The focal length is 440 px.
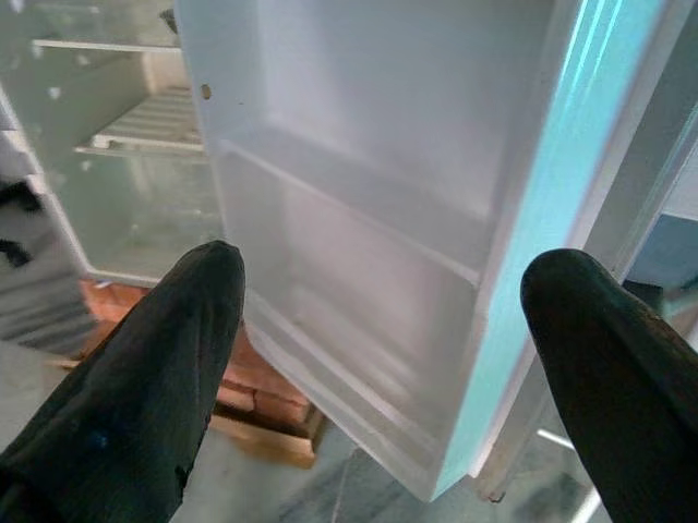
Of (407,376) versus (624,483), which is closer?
(624,483)

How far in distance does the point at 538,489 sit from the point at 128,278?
0.874m

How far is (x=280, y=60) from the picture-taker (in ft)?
1.444

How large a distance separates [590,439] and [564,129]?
7.73 inches

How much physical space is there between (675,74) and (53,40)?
0.802m

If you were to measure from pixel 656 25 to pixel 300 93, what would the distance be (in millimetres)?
314

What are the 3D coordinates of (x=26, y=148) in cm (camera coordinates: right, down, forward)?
(-51.4, -17.6, 69.7)

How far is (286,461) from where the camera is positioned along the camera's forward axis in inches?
32.79

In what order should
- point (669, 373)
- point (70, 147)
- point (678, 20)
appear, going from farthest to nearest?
point (70, 147) → point (678, 20) → point (669, 373)

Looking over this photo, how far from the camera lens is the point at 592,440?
0.077 metres

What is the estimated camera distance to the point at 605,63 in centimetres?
21.4

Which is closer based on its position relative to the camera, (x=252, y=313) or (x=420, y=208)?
(x=420, y=208)

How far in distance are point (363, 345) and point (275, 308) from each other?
12.9 centimetres

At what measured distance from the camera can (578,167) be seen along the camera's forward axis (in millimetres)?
256

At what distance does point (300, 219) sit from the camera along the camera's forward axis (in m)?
0.568

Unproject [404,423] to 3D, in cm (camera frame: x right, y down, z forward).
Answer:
(6.0, 17.9, 47.6)

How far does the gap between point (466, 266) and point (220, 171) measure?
1.010ft

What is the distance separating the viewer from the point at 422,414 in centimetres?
47.5

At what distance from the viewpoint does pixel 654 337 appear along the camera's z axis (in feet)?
0.220

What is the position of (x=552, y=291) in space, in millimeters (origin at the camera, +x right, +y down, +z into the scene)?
(41, 7, 89)

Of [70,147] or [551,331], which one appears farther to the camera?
[70,147]

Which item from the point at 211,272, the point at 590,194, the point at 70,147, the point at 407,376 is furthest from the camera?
the point at 70,147

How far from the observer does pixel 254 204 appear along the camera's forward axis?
1.758 feet
